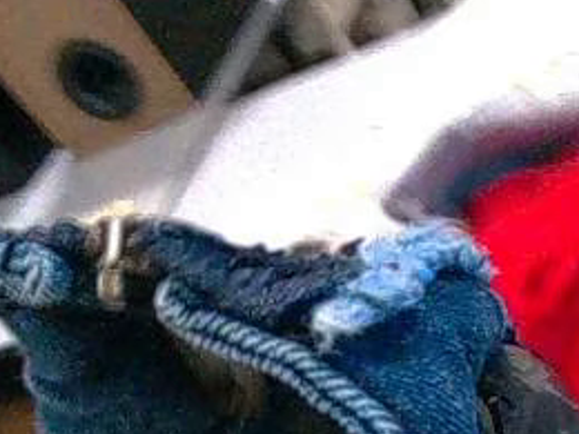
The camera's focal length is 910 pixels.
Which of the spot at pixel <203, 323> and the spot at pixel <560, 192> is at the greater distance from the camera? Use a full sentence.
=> Out of the spot at pixel <203, 323> and the spot at pixel <560, 192>, the one further from the camera is the spot at pixel <560, 192>.
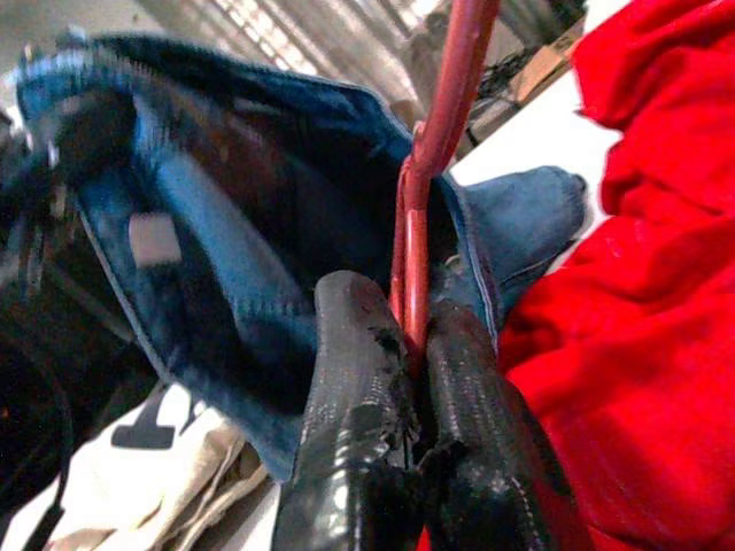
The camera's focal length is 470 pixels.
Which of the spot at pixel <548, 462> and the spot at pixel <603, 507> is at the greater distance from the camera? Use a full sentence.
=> Out of the spot at pixel <548, 462> and the spot at pixel <603, 507>, the one further from the camera is the spot at pixel <603, 507>.
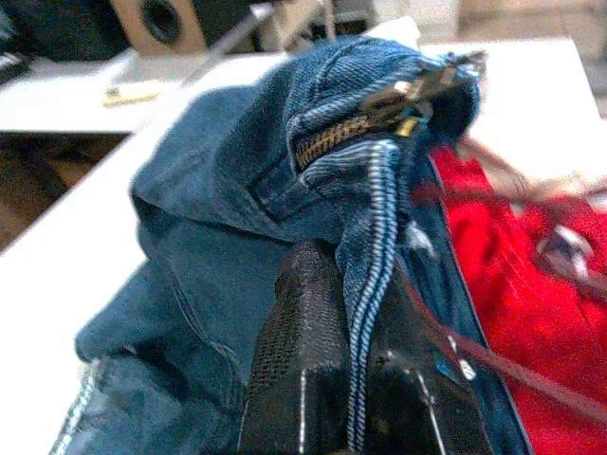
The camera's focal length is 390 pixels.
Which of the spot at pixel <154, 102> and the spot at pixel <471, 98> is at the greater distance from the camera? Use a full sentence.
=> Out of the spot at pixel <154, 102> and the spot at pixel <471, 98>, the one further from the camera is the spot at pixel <154, 102>.
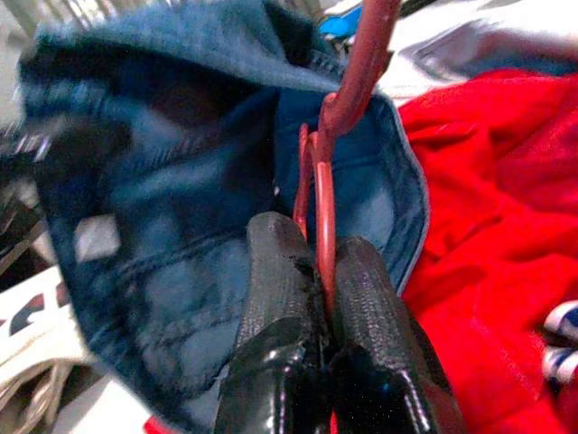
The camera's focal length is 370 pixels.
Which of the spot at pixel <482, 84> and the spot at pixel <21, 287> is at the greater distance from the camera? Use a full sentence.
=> Out of the spot at pixel <482, 84> and the spot at pixel <21, 287>, the one further from the camera is the spot at pixel <21, 287>.
